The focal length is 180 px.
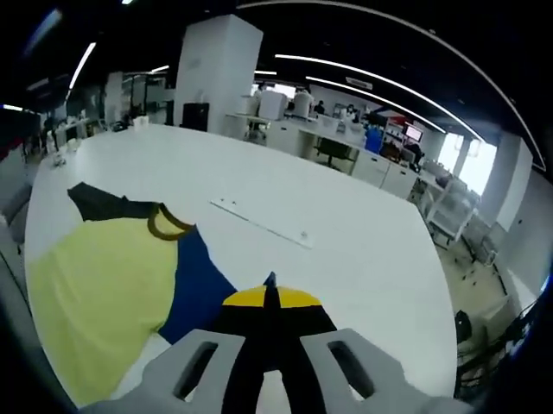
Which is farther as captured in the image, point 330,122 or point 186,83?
point 186,83

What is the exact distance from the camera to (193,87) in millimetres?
2320

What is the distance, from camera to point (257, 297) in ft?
0.294

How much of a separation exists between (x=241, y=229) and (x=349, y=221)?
309 millimetres

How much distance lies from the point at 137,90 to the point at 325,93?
19.992ft

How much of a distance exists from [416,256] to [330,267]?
314 millimetres

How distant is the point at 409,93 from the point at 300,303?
250.32 inches

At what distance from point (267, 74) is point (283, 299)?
7008 millimetres

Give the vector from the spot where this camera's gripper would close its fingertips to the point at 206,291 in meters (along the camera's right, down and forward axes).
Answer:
(-0.116, 0.076, 0.122)

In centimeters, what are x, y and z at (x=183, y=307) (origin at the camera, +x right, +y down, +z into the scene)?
(-13.2, 14.7, 21.6)

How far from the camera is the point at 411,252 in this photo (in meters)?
0.416

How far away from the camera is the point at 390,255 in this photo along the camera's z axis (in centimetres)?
39.4

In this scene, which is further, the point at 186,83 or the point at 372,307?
the point at 186,83

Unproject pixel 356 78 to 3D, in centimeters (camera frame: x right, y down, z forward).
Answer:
(262.1, -409.9, 423.6)

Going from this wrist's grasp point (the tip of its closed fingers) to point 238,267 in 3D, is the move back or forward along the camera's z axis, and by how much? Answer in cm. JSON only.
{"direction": "forward", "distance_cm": 17.9}

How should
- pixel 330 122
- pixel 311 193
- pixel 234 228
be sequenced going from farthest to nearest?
pixel 330 122 > pixel 311 193 > pixel 234 228

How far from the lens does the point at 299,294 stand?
9.7 centimetres

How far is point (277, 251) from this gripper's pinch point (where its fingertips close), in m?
0.233

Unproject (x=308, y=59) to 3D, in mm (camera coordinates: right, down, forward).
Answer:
(951, -3946, 3614)

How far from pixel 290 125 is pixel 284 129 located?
0.098 meters

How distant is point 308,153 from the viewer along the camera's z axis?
277.3cm

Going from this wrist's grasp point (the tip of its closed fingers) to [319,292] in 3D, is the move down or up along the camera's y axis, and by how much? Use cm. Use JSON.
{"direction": "down", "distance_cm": 9.3}

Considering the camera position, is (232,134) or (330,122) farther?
(232,134)

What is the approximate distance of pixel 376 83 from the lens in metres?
3.940

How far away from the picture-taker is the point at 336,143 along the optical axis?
9.217ft

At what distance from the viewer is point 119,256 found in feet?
0.808

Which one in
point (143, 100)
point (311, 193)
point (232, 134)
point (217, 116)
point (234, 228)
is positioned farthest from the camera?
point (143, 100)
